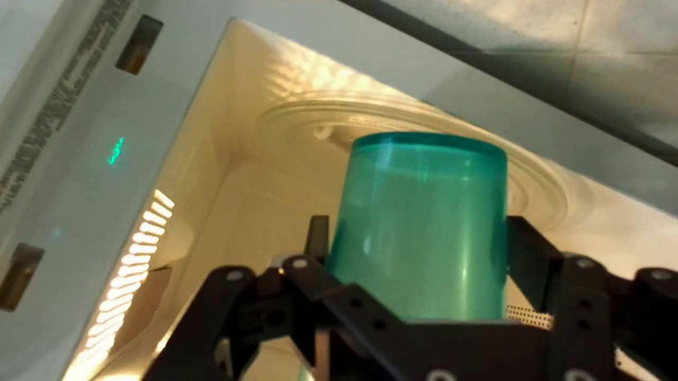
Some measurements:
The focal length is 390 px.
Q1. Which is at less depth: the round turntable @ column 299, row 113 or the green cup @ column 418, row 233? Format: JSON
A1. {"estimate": "green cup"}

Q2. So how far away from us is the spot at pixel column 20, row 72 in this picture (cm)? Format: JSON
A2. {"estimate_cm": 12.5}

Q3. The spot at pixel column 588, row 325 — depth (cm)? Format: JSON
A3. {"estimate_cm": 8.6}

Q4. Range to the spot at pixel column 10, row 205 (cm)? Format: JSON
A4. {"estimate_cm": 13.9}

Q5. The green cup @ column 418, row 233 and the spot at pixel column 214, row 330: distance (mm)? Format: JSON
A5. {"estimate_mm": 81}

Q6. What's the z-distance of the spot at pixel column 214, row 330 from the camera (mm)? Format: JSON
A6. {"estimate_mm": 90}

